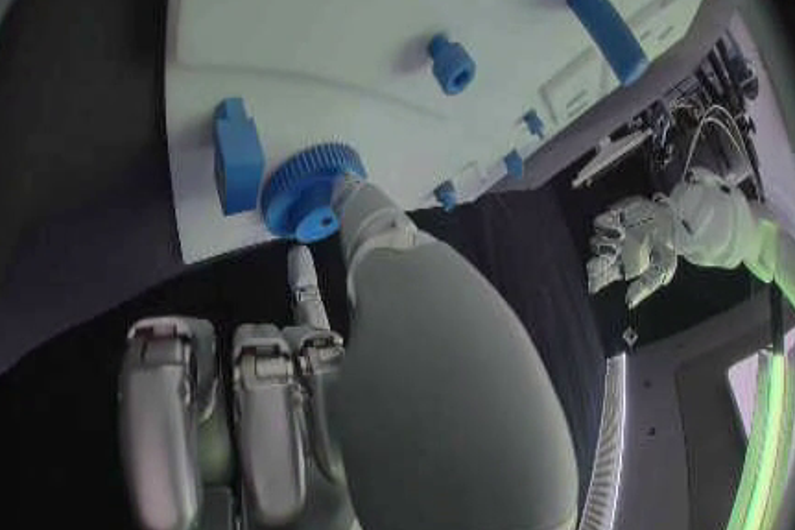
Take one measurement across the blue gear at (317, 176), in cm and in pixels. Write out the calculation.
True span: about 5.2 cm
Endpoints: (285, 237), (335, 143)
Span in the image = sqrt((335 - 285)^2 + (237 - 143)^2) = 106 px
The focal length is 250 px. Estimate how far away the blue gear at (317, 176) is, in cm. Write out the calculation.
Depth = focal length * true span / span in the image = 250 * 5.2 / 106 = 12.3 cm
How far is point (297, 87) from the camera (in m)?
0.077
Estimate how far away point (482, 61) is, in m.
0.100
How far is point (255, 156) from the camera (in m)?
0.066
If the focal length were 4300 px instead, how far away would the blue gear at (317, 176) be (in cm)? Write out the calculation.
Depth = focal length * true span / span in the image = 4300 * 5.2 / 106 = 210.9 cm
